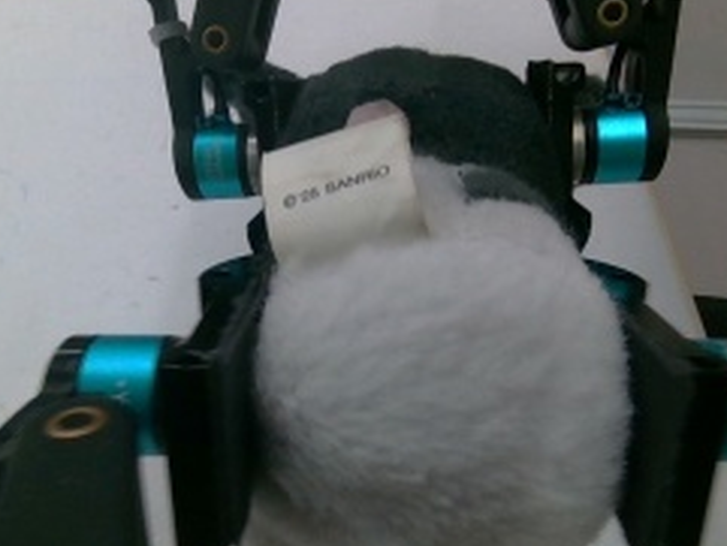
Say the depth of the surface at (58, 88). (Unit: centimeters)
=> 38.2 centimeters
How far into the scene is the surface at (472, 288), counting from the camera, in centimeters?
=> 8.0 centimeters
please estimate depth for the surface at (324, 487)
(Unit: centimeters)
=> 8.9 centimeters
